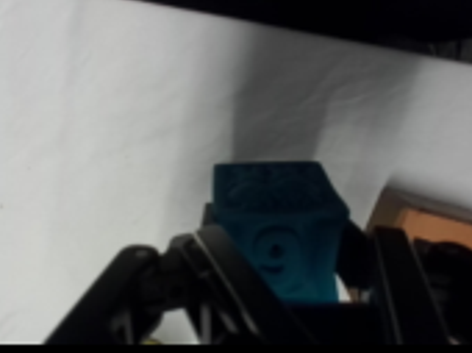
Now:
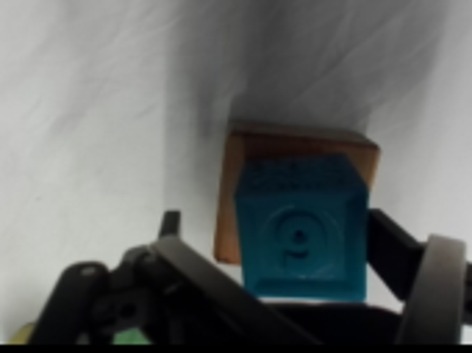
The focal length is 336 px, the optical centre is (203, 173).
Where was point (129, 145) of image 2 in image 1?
hidden
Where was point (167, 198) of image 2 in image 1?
hidden
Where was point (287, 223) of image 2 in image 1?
moved
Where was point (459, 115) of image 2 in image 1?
out of view
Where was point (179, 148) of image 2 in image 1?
hidden
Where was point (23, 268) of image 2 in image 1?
hidden
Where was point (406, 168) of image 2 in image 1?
out of view
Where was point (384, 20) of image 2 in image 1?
out of view
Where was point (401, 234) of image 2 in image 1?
on the gripper
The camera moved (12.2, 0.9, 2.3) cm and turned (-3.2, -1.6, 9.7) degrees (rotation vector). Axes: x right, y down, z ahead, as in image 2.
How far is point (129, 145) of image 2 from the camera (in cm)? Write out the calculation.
Match in image 1: hidden, so can't triangulate
Depth by eye ~ 23.4 cm
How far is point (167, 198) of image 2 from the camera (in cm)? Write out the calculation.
Match in image 1: hidden, so can't triangulate
Depth by eye ~ 24.4 cm
